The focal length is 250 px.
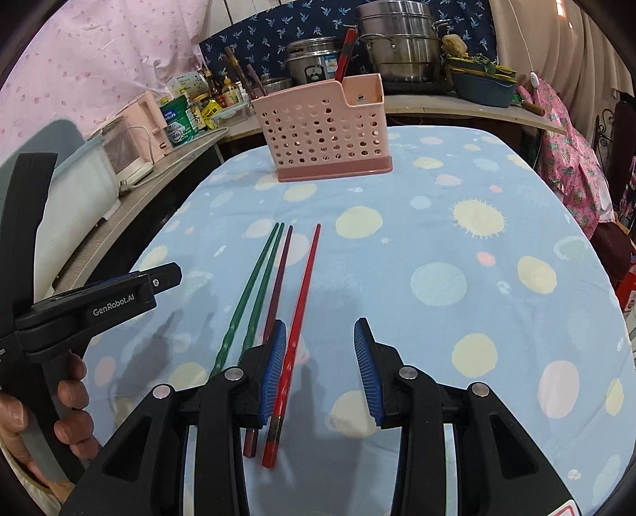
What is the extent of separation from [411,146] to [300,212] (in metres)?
0.25

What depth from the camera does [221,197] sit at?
0.41 meters

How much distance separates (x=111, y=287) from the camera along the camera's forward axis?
87 millimetres

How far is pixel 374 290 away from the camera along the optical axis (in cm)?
20.3

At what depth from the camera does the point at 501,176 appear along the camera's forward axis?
0.27m

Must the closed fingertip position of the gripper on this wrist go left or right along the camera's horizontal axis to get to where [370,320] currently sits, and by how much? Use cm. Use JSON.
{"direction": "right", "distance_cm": 3.8}

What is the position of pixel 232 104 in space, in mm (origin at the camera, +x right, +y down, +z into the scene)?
(-367, -680, 824)

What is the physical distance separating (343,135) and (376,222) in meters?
0.14

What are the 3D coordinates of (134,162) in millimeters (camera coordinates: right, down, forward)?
(-530, -299, 509)

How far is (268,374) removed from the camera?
0.08 m

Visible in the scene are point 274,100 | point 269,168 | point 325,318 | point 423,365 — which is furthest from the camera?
point 269,168

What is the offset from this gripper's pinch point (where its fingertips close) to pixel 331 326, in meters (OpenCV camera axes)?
(0.008, 0.010, 0.060)

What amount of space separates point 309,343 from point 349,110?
0.929 ft

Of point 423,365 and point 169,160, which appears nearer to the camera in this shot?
point 423,365

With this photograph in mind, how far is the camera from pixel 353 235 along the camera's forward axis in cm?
25.3

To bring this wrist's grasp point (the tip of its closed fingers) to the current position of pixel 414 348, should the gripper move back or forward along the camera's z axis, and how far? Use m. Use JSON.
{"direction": "forward", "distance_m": 0.030}

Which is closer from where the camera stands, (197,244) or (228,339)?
(228,339)

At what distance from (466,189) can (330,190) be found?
0.600ft

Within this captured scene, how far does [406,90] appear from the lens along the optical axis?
2.021ft

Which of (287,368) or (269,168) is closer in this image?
(287,368)

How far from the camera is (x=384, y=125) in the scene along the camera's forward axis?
28.8cm

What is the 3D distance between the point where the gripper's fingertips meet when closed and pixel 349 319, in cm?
6.5

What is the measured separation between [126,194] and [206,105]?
24.91 inches

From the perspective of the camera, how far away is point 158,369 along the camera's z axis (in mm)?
191

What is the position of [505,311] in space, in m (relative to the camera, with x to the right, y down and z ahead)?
(0.147, 0.036, 0.152)

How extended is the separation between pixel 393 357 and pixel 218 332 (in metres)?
0.17

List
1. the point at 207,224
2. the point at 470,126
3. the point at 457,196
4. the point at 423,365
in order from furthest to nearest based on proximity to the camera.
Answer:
the point at 470,126 → the point at 207,224 → the point at 457,196 → the point at 423,365
